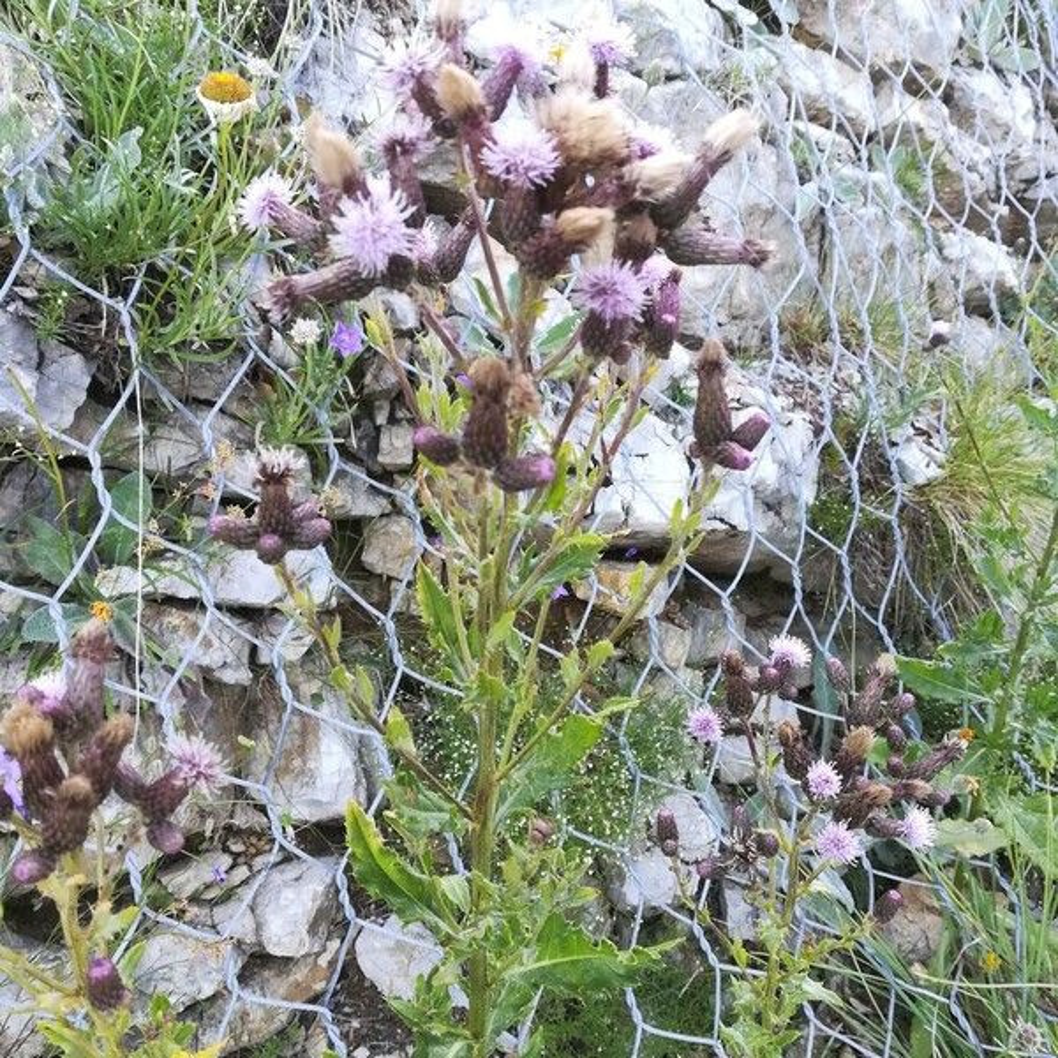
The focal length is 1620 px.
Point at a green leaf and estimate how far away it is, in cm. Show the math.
Position in the image: (579, 961)
Endpoints: (508, 970), (678, 942)
Size in the image = √((678 − 508)² + (970 − 942)²) = 172 px
Physical size ≈ 4.6 cm
Depth = focal length × physical size ÷ size in the image = 1620 × 4.6 ÷ 172 = 43.3 cm
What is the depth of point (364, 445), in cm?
65.9
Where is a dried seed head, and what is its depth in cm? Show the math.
Position in the image: (586, 129)
Endpoints: (545, 103), (626, 157)
Size in the image = √((626 − 545)² + (157 − 103)²) = 97 px
Physical size ≈ 2.2 cm
Depth = focal length × physical size ÷ size in the image = 1620 × 2.2 ÷ 97 = 36.7 cm
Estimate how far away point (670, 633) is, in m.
0.71
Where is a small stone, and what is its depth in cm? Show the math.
Position in the image: (395, 956)
Endpoints: (353, 946), (439, 961)
Size in the image = √((439 − 353)² + (961 − 946)²) = 87 px
Physical size ≈ 3.3 cm
Depth = focal length × physical size ÷ size in the image = 1620 × 3.3 ÷ 87 = 61.4 cm
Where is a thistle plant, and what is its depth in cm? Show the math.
Position in the image: (810, 826)
Endpoints: (757, 1055), (841, 663)
Size in the image = √((841 − 757)² + (1055 − 663)²) = 401 px
Physical size ≈ 13.2 cm
Depth = focal length × physical size ÷ size in the image = 1620 × 13.2 ÷ 401 = 53.3 cm
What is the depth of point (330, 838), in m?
0.61
